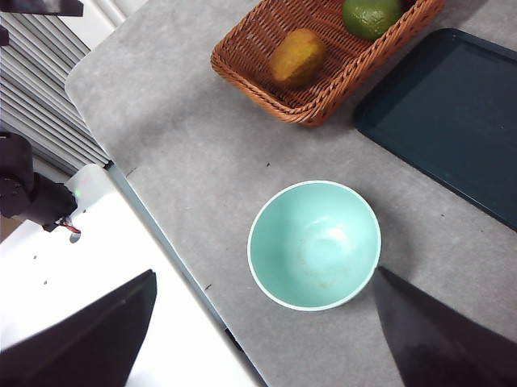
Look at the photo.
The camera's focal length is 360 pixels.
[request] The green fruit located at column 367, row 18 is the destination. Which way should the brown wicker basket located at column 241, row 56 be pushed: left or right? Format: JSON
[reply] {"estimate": "right"}
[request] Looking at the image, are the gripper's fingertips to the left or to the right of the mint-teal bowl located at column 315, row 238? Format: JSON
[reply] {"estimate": "left"}
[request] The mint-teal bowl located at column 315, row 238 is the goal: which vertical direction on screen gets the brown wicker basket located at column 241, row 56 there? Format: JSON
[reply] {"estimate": "down"}
